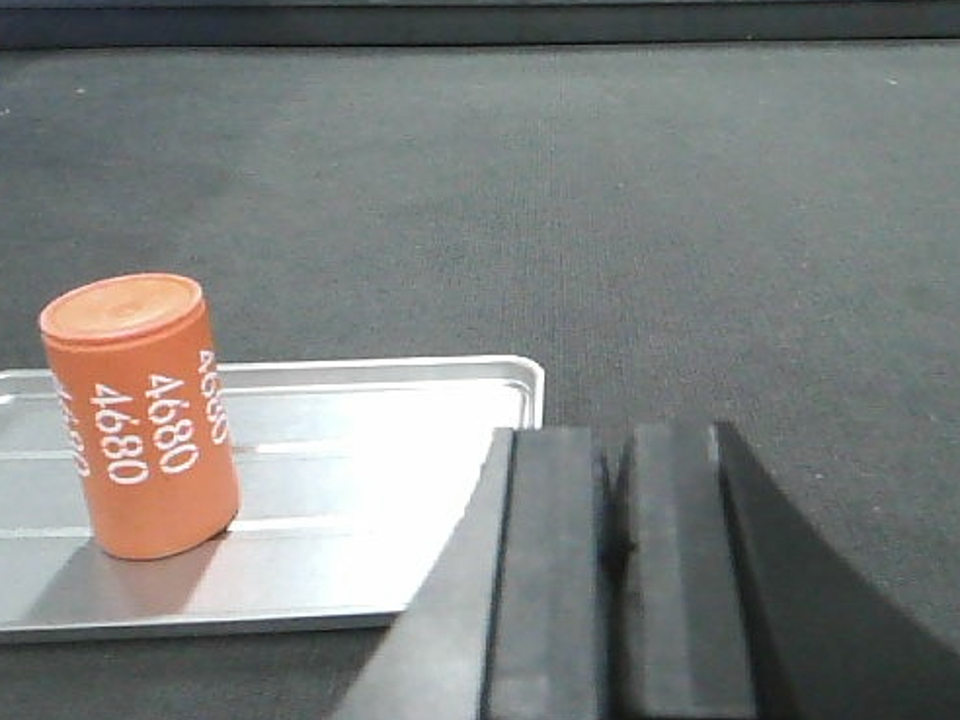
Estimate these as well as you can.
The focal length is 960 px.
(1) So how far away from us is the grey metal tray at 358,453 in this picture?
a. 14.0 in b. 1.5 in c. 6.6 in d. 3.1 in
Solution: a.
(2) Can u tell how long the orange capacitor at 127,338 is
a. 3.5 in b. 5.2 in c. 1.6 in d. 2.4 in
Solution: a.
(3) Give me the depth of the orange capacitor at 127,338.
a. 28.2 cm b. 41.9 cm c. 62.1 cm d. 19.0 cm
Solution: a.
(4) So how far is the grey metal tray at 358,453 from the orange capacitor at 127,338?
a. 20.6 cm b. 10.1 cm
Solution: b.
